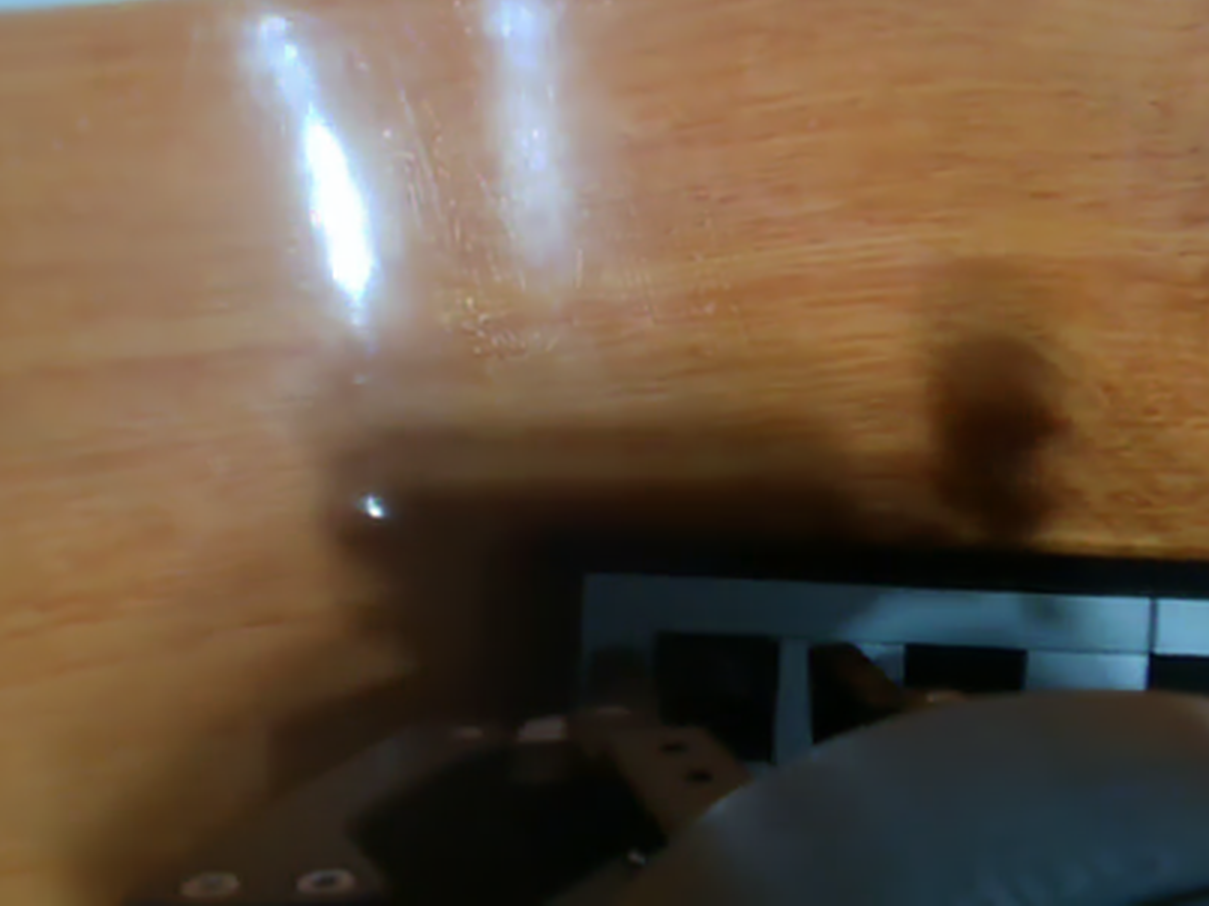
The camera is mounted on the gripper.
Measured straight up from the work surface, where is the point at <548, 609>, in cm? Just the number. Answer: 0.0
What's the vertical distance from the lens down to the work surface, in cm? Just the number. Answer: 25.2
